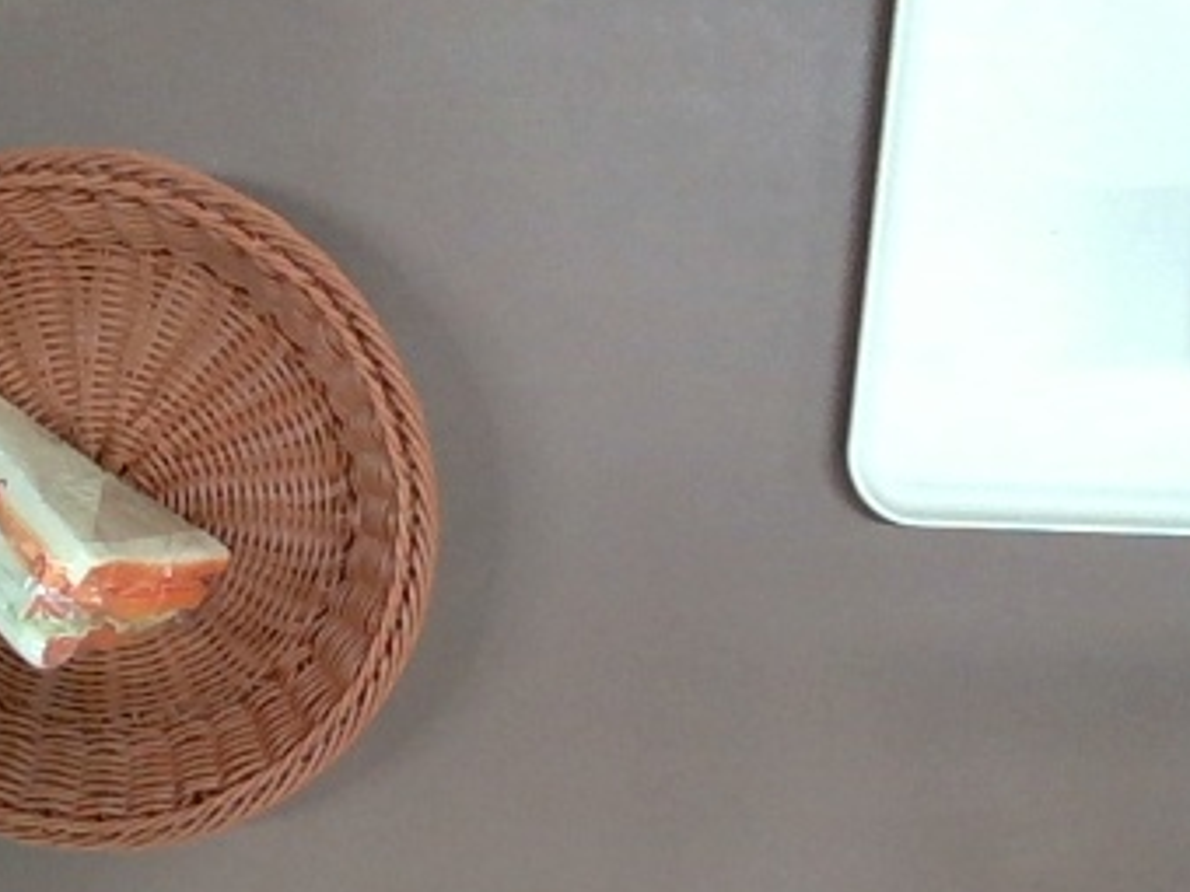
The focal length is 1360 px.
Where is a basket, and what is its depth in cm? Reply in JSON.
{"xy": [288, 337], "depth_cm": 57.2}
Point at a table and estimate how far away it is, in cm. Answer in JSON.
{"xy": [610, 201], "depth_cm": 57.6}
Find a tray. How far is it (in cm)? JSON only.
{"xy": [1027, 201], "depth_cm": 57.2}
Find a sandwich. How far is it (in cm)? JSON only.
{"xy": [47, 519], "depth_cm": 49.5}
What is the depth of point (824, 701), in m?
0.63
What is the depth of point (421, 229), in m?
0.58
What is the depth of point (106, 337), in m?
0.57
